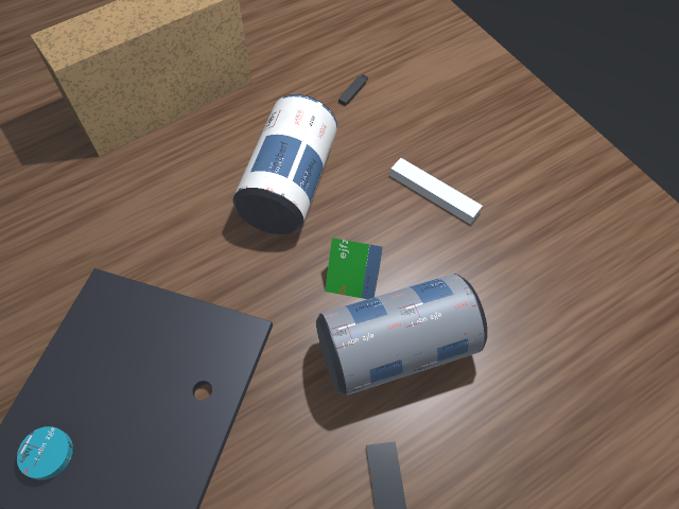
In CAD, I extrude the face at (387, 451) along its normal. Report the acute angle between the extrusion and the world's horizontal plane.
90 degrees.
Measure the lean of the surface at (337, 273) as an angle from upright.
37 degrees.
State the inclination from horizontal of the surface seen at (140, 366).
0 degrees.
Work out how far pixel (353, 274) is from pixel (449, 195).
12.8 centimetres.
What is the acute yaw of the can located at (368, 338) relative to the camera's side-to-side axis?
18 degrees.
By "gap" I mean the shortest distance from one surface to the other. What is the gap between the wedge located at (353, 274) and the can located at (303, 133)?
3.4 centimetres.
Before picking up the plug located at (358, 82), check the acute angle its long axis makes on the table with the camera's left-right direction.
57 degrees.
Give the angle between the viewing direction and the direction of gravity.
30 degrees.
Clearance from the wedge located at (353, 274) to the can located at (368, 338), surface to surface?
2.5 centimetres.
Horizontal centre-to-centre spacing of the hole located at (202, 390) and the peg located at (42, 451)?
12.0 centimetres.
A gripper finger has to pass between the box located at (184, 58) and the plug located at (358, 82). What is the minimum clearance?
10.0 centimetres.
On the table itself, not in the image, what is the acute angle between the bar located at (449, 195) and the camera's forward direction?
54 degrees.
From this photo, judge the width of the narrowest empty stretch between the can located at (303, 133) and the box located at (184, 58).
7.9 centimetres.
